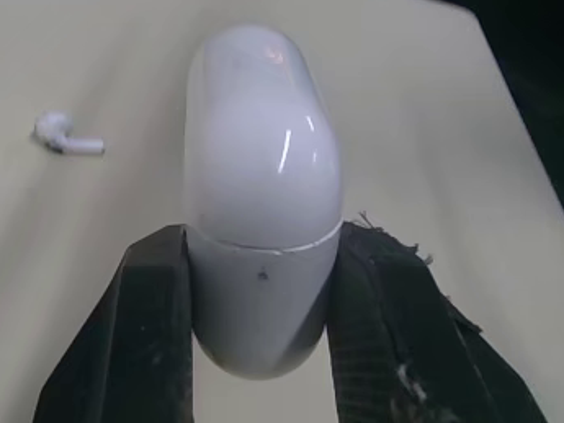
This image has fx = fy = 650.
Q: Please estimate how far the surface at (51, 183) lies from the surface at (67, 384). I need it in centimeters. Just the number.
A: 19.8
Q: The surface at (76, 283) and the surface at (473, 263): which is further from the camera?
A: surface at (473, 263)
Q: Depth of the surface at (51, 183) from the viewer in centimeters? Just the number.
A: 24.7
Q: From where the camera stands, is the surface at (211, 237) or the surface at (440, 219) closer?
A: surface at (211, 237)
